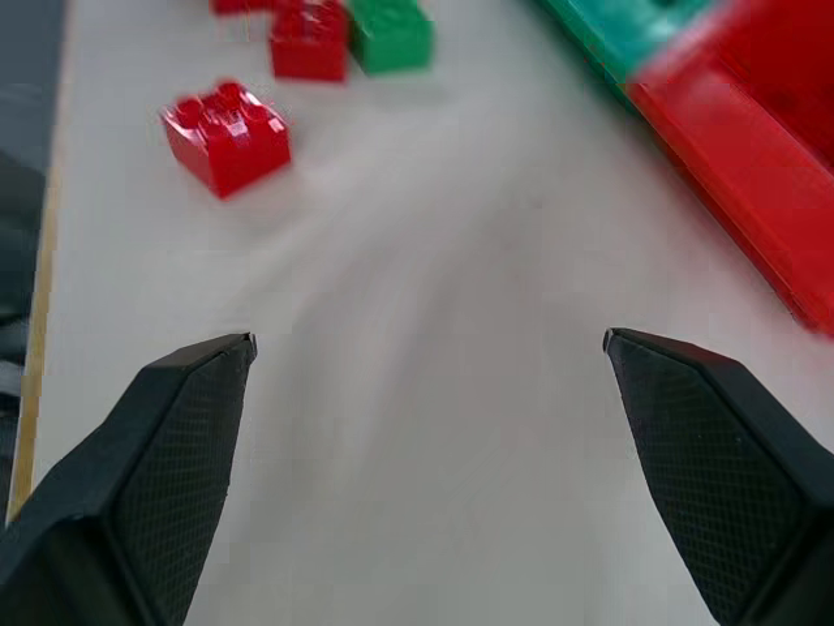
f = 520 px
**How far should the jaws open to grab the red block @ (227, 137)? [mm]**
38 mm

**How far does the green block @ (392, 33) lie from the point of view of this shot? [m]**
0.229 m

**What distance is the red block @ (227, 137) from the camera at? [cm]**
17.7 cm

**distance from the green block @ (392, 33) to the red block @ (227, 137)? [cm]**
10.0 cm

